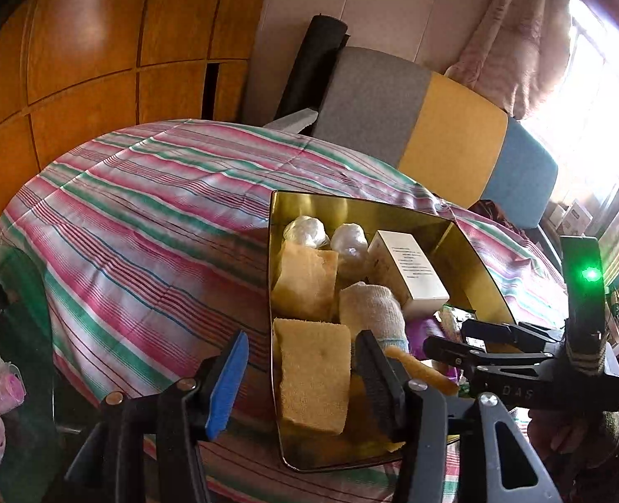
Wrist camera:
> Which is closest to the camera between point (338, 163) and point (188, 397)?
point (188, 397)
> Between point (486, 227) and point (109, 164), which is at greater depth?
point (486, 227)
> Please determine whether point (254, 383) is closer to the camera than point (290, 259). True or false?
true
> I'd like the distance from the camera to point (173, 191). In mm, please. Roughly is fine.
327
